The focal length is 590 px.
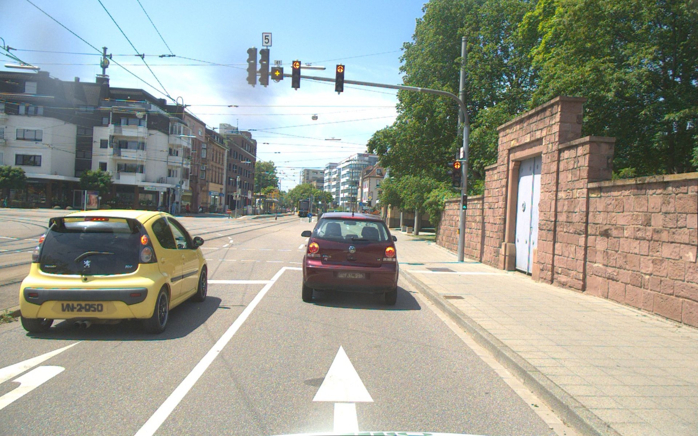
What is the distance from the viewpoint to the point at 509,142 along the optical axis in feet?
53.5

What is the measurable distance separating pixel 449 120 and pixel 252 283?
64.2ft

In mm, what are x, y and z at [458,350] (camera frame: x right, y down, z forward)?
(1165, 1457, 6587)

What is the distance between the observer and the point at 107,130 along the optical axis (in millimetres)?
74195

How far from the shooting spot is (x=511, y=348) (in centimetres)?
633

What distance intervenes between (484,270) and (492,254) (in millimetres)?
2178

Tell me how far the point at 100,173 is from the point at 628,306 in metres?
69.7

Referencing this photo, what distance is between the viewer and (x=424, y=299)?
10428mm

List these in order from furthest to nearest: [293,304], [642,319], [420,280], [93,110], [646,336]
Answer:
1. [93,110]
2. [420,280]
3. [293,304]
4. [642,319]
5. [646,336]

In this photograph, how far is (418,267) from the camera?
1646cm

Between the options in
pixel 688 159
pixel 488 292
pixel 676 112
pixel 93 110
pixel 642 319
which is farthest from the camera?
pixel 93 110

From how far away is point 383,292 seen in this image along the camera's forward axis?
32.0 feet

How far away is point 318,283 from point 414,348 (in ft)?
10.2

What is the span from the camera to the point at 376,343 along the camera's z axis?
6.94 m

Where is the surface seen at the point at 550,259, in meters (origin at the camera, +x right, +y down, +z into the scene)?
(4.27, 0.94, 12.77)

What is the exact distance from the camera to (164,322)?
23.5 feet

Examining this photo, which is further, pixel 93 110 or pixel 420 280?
pixel 93 110

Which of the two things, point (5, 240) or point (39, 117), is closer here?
point (5, 240)

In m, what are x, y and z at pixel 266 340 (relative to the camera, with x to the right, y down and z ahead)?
(-1.05, 1.43, 6.99)

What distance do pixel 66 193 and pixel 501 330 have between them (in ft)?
247

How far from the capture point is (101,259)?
683 cm

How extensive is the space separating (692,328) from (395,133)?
78.2 ft

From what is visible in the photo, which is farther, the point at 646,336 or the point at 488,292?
the point at 488,292
